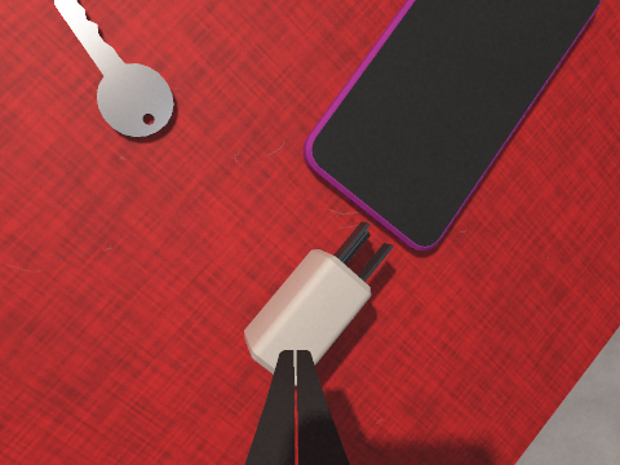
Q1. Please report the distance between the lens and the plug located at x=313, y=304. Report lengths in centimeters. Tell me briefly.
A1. 15.5 centimeters.

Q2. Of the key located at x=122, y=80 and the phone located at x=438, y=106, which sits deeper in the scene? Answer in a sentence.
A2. The phone is deeper.

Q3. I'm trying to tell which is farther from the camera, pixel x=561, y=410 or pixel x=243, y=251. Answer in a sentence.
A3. That's pixel x=561, y=410.

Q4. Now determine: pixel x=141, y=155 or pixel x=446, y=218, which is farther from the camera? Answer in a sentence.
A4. Pixel x=446, y=218 lies farther out.

